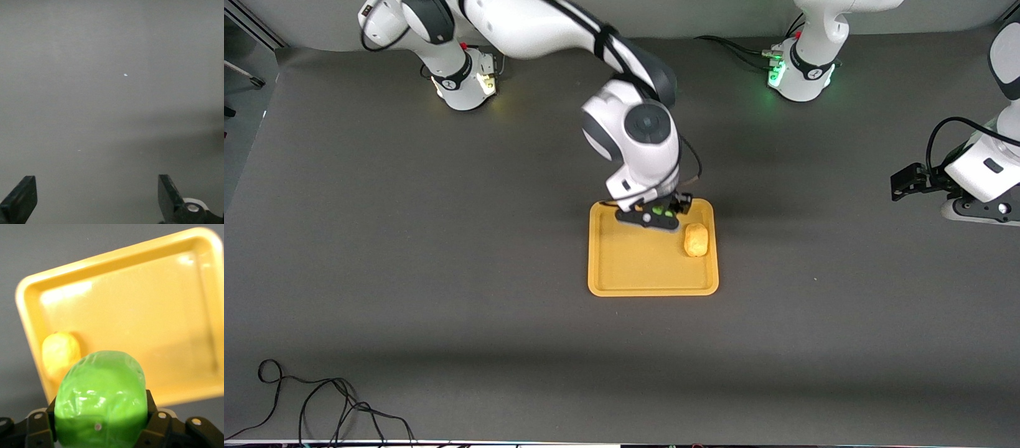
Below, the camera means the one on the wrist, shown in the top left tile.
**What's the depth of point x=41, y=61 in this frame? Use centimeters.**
49.4 centimeters.

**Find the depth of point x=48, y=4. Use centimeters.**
46.9 centimeters.

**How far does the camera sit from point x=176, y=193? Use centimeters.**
12.3 centimeters.

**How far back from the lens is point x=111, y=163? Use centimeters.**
54.1 centimeters.

